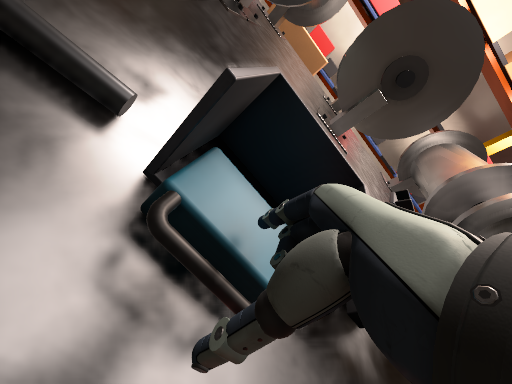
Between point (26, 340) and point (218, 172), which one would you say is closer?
point (26, 340)

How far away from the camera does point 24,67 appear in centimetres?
18.0

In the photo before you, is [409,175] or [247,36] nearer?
[247,36]

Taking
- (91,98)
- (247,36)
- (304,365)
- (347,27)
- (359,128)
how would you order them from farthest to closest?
(347,27), (359,128), (247,36), (304,365), (91,98)

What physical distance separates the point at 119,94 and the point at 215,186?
125 millimetres

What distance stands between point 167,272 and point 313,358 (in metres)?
0.200

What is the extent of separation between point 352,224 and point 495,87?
141.48 inches

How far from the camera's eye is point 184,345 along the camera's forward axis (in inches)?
6.45

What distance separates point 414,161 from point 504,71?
1594 millimetres

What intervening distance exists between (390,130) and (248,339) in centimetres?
128.0

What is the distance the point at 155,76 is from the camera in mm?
300

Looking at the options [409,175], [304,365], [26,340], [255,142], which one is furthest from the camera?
[409,175]

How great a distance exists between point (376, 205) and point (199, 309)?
168mm

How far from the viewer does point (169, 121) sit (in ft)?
0.902

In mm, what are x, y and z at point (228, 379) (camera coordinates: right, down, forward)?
(-22, 149, 174)

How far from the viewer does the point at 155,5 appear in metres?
0.405

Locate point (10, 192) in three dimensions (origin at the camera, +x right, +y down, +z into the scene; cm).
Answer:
(-15.3, 0.0, 13.6)

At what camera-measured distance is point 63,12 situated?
0.238 metres

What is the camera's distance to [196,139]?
0.712 feet

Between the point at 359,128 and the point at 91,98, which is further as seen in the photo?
the point at 359,128

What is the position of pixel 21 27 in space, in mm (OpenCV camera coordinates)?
(-183, -129, 172)

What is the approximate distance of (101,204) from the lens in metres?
0.171

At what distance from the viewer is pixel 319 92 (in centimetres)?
163.7
